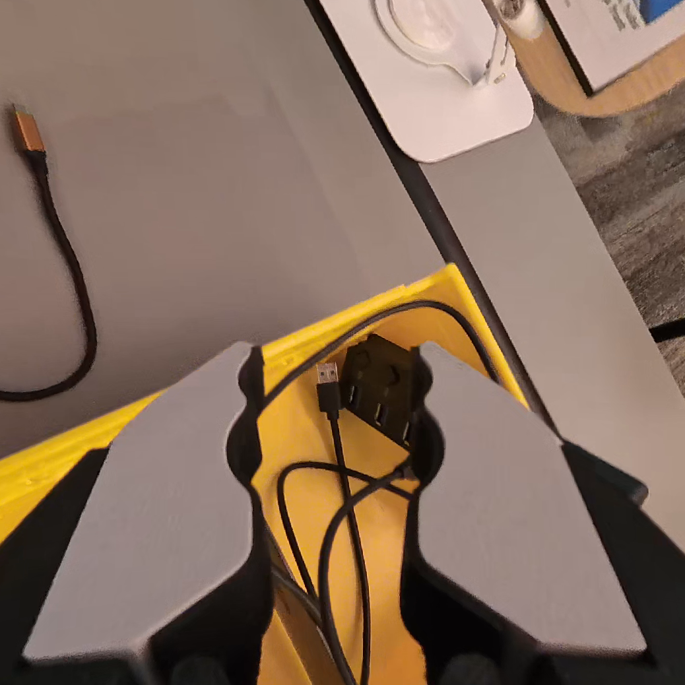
the point at (394, 100) distance from lens (centimetres) = 42.7
the point at (20, 189) vs the point at (651, 146) closest = point at (20, 189)
measured distance the point at (651, 146) to the point at (164, 603) (centimetres) = 220.2
camera-to-point at (604, 55) distance (centimetres) = 28.2
the point at (394, 100) to the point at (476, 213) straight line (centimetres) = 10.8
front-most of the point at (476, 213), the point at (249, 287) = point at (249, 287)
distance camera to the point at (164, 603) (centimetres) = 6.5
